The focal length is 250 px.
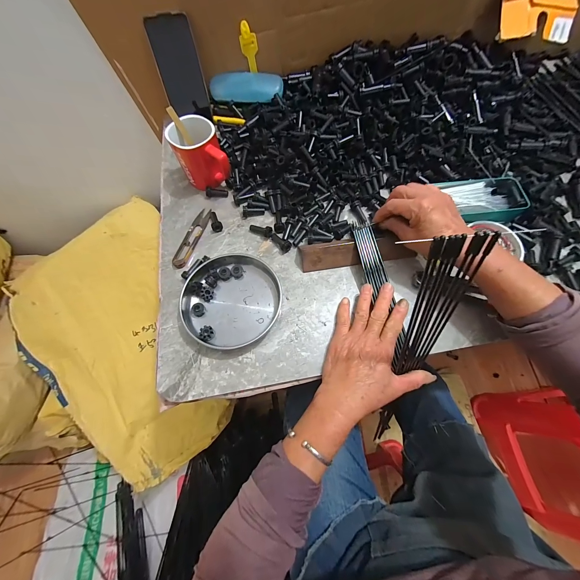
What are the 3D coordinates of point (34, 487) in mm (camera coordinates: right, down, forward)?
(-1056, 817, 1041)

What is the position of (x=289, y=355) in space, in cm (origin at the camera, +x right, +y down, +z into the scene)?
(-0.1, 9.1, 34.8)

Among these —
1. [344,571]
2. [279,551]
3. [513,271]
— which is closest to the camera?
[279,551]

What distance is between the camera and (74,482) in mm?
1029

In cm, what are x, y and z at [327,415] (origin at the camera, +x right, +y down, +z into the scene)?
(4.3, 14.3, 28.8)

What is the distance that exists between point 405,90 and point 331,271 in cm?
42.2

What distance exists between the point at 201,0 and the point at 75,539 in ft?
5.578

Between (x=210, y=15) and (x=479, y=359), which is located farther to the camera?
(x=479, y=359)

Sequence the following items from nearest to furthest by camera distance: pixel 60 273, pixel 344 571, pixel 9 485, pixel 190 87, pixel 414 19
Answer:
pixel 344 571 → pixel 414 19 → pixel 190 87 → pixel 60 273 → pixel 9 485

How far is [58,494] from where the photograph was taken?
101.9 centimetres

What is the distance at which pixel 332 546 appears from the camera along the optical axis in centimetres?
38.2

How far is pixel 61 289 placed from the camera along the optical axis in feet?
2.309

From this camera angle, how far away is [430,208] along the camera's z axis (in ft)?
1.036

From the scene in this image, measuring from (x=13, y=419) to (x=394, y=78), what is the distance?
1.253 metres

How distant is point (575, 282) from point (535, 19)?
0.532 m

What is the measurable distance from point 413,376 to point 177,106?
2.486 ft

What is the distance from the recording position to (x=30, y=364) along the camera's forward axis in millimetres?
724

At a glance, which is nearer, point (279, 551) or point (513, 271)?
point (279, 551)

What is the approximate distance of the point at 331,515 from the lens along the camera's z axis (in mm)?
410

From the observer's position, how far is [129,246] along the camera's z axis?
72.8 centimetres

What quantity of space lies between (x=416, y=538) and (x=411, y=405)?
242 millimetres

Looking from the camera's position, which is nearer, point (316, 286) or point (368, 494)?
point (316, 286)

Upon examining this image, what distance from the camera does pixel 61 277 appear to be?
2.326ft
